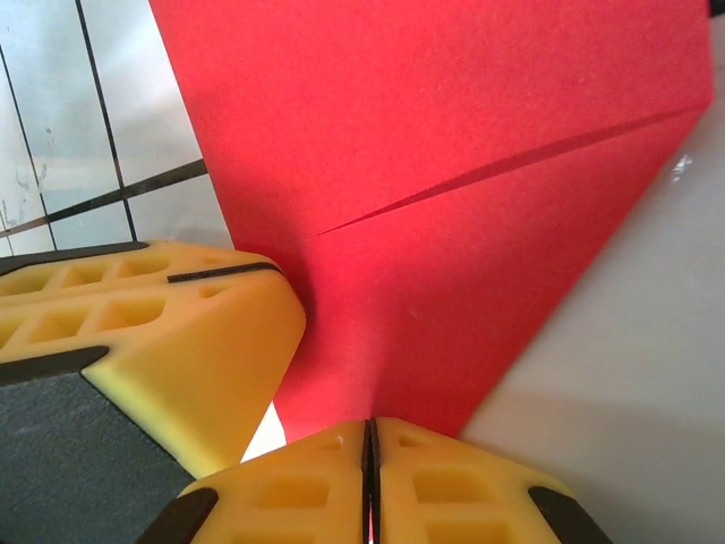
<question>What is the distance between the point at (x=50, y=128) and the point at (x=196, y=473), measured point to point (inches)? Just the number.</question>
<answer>7.0</answer>
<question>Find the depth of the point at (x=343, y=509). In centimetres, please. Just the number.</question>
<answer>5.8</answer>
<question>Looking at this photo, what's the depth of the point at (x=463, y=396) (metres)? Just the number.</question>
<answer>0.078</answer>
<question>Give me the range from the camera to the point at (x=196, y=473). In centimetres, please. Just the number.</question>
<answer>7.9</answer>
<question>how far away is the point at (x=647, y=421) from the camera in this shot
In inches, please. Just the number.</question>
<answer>2.3</answer>
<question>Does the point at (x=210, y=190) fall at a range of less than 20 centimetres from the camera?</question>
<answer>Yep</answer>
